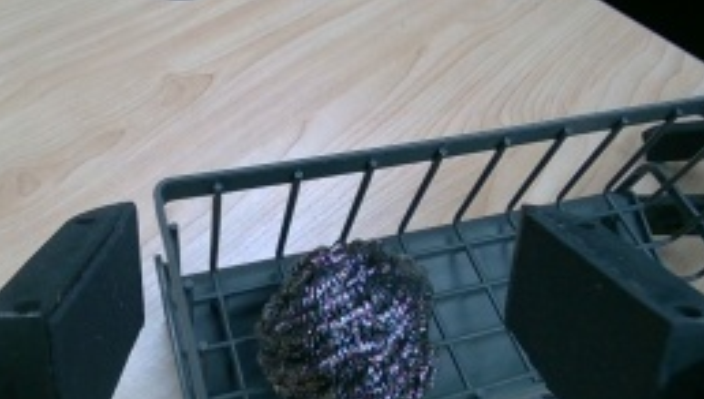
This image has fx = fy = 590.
How far into the scene is pixel x=282, y=271, counting from the camera? Around 243 millimeters.
Does pixel x=47, y=364 appear closer to the camera than the round metallic steel-wool scourer @ x=347, y=337 in this picture? Reply YES or NO. YES.
Am I right that pixel x=342, y=266 is closer to the camera than pixel x=306, y=17, or not? Reply YES or NO. YES.
